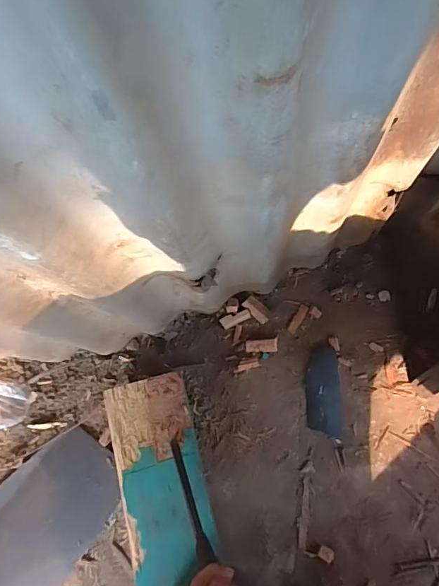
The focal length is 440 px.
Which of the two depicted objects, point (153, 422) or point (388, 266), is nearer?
point (153, 422)

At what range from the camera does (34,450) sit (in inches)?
22.61

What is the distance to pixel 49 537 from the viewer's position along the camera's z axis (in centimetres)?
53.4

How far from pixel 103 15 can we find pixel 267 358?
496mm

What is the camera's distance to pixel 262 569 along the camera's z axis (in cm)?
52.3

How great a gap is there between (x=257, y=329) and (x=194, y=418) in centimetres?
14.3

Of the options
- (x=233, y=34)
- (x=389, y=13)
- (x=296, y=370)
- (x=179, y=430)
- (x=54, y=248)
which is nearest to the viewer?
(x=233, y=34)

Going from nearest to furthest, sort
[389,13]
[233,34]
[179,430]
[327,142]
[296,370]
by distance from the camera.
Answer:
1. [233,34]
2. [389,13]
3. [327,142]
4. [179,430]
5. [296,370]

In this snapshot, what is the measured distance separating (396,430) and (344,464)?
0.082m

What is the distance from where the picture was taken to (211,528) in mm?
486

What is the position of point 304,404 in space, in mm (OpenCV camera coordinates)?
(111, 144, 571)

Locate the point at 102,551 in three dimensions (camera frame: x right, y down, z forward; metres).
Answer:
(-0.136, 0.301, 0.536)

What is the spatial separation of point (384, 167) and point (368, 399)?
31.2cm

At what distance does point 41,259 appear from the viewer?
257 mm

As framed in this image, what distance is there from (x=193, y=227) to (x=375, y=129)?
0.462 feet

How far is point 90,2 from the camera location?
12.5 centimetres

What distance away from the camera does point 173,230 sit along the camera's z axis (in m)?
0.287

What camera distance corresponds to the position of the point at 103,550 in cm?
53.6

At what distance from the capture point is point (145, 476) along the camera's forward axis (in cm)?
50.8

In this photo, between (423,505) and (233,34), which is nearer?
(233,34)

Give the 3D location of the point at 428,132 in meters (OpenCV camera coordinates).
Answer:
(0.169, -0.130, 0.340)

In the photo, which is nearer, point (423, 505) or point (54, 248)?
point (54, 248)
